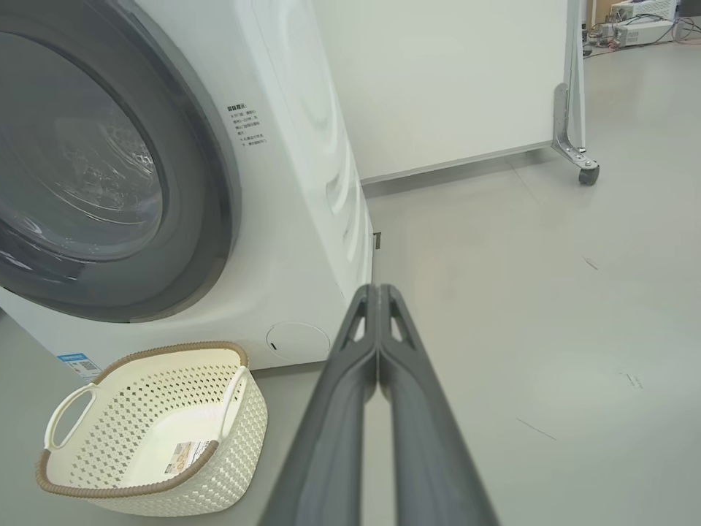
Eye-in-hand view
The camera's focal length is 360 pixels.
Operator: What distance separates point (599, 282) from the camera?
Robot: 67.5 cm
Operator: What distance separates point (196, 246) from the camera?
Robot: 46.7 cm
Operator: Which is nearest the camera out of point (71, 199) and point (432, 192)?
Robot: Point (71, 199)
